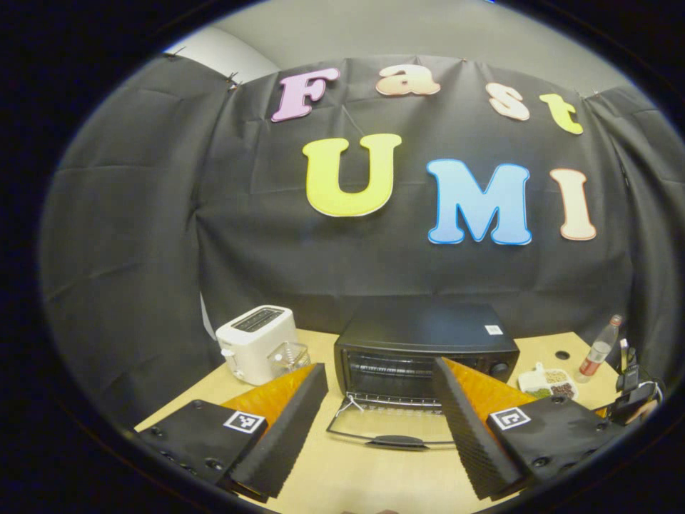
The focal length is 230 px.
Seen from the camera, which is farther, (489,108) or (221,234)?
(221,234)

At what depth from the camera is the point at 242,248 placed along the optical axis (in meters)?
0.836

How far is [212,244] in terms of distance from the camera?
86.6 centimetres

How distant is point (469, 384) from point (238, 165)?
99.0 centimetres

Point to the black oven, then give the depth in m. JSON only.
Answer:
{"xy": [426, 354], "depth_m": 0.334}

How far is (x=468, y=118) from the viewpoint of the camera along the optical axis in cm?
55.1

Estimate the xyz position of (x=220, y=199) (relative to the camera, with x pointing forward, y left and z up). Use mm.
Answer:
(826, 512, 267)

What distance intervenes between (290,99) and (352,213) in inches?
25.58

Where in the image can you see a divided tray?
(549,383)

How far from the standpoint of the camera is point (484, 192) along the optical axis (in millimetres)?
590

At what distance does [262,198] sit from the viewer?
0.782 meters

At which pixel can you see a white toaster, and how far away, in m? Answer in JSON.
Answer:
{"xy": [257, 343], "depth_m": 0.467}

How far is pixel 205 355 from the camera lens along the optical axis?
787 millimetres

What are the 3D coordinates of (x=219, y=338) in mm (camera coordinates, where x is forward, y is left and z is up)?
(463, 305, -215)

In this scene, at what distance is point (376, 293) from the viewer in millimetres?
736

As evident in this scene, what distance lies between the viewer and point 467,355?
1.014 ft

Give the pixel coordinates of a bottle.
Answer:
(599, 350)

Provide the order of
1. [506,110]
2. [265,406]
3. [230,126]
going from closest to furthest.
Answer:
1. [265,406]
2. [506,110]
3. [230,126]

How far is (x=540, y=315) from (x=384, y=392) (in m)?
0.620

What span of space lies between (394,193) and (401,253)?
21.3cm

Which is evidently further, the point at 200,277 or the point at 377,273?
the point at 200,277
